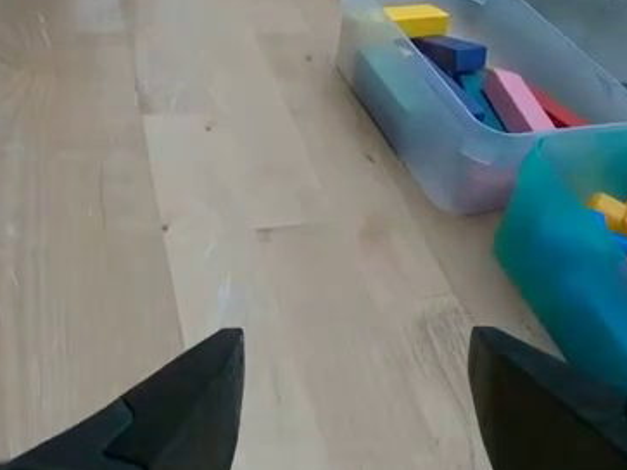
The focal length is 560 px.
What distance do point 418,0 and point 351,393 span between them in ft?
0.985

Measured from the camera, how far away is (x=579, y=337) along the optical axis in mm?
268

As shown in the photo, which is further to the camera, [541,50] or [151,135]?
[541,50]

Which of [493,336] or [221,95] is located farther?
[221,95]

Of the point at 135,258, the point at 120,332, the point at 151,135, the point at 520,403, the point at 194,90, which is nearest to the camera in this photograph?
the point at 520,403

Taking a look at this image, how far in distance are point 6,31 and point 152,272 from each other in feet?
0.718

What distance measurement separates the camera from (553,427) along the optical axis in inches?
2.99

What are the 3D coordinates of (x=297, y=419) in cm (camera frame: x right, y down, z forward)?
(-0.7, 7.5, 22.7)

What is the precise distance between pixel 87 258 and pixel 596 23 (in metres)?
3.153

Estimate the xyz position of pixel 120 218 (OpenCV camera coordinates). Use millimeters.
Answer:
(-96, -8, 278)

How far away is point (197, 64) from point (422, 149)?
0.538 feet

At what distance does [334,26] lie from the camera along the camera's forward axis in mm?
457

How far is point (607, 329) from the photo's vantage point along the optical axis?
251 millimetres

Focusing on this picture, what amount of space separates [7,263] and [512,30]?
360 millimetres

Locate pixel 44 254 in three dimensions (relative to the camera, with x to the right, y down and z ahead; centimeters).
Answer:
(-12.4, 0.9, 25.4)

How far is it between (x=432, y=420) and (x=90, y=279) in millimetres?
164

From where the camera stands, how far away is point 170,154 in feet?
1.039

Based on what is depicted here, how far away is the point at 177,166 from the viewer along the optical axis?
311 millimetres

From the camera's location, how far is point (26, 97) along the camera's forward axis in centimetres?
32.4

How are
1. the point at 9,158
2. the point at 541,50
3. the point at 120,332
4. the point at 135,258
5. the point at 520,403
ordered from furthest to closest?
the point at 541,50 > the point at 9,158 > the point at 135,258 > the point at 120,332 > the point at 520,403

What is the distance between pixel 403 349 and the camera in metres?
0.261

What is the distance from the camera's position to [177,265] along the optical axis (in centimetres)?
26.6

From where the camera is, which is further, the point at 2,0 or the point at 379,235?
the point at 2,0
